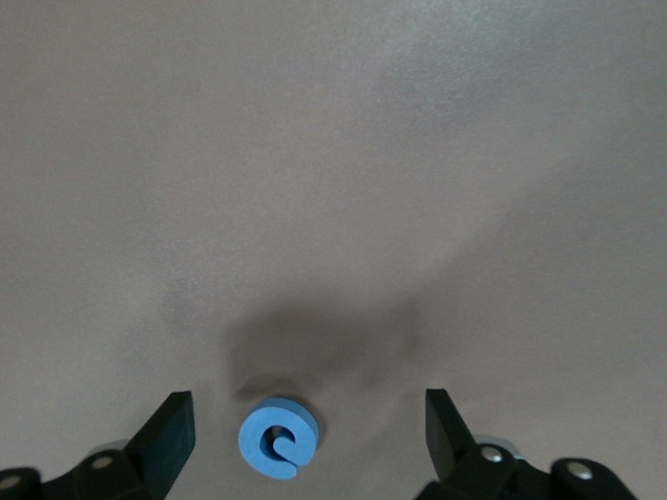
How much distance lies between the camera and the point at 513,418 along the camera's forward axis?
0.166 meters

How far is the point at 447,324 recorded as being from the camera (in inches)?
6.36

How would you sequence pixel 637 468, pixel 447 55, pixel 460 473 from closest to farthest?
pixel 460 473
pixel 447 55
pixel 637 468

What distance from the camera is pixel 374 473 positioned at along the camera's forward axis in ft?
0.574

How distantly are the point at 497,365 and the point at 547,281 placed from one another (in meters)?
0.039

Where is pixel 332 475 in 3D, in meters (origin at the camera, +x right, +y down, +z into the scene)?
(-0.001, 0.099, 0.177)

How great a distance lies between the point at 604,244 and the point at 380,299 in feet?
0.287

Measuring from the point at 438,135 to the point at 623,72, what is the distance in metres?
0.068

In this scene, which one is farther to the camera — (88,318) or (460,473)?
(88,318)

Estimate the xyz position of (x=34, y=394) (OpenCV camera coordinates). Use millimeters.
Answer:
(-137, 65, 181)

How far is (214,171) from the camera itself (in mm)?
159

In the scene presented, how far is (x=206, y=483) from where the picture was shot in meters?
0.182

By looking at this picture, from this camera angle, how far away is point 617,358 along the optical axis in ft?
0.521

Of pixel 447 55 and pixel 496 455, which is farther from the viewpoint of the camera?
pixel 447 55

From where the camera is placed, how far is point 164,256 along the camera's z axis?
6.53 inches

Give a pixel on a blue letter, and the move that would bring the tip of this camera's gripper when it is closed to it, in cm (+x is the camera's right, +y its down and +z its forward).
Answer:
[278,438], offset (-1.2, 1.6, -0.1)

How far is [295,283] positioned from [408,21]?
0.107 metres

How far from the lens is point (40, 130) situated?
0.161m
